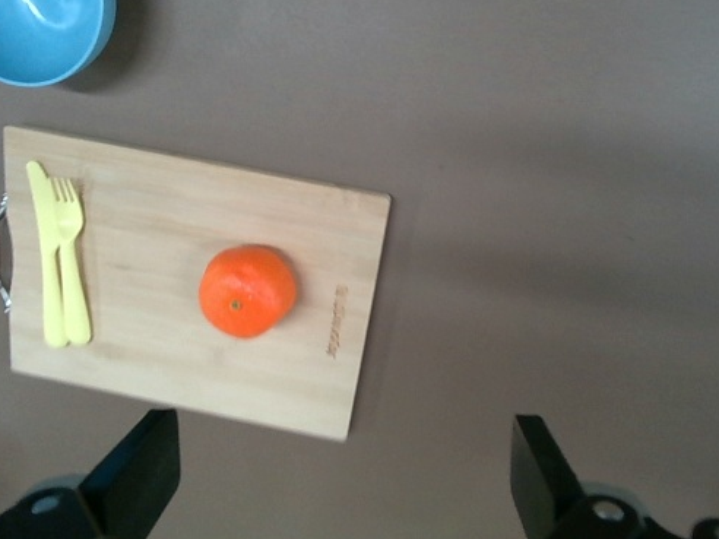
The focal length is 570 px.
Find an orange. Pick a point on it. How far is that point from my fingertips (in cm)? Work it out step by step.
Where the fingertips would meet: pixel (346, 445), depth ≈ 16.4 cm
Orange: pixel (247, 291), depth ≈ 43.5 cm
Forward = object depth - fingertip depth = 43.5 - 16.4 = 27.1 cm
Right of the fingertips ≈ -9.2 cm
Down from the fingertips ≈ -1.6 cm
Straight-line distance = √(forward² + right² + down²) = √(27.1² + (-9.2)² + (-1.6)²) = 28.7 cm
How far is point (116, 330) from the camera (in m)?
0.519
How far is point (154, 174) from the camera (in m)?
0.472
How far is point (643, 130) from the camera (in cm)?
44.3
